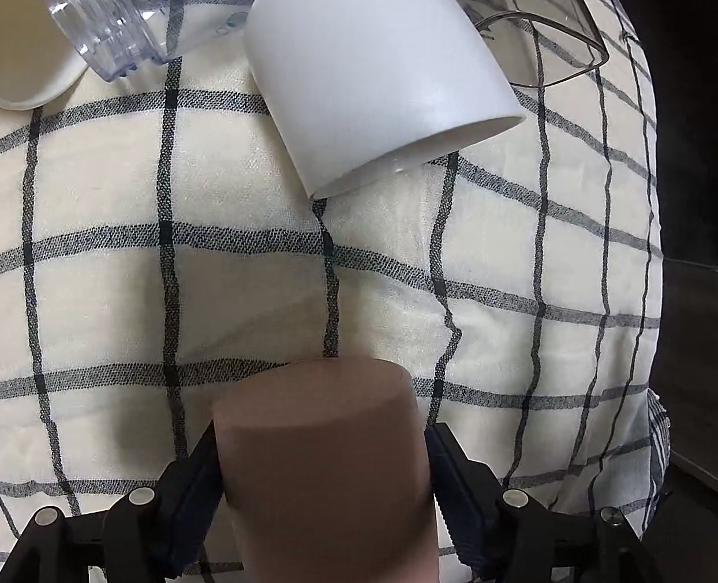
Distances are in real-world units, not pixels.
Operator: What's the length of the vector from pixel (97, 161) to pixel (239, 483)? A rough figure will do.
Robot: A string stretched from pixel (97, 161) to pixel (239, 483) would measure 103 millimeters.
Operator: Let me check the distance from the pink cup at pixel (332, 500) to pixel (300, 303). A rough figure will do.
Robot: A straight line from the pink cup at pixel (332, 500) to pixel (300, 303) would be 61 millimeters long.
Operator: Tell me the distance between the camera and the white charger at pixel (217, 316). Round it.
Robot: This image doesn't seem to have a white charger in it.
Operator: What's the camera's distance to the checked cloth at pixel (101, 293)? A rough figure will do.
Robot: The estimated depth of the checked cloth at pixel (101, 293) from the camera is 86 millimeters.
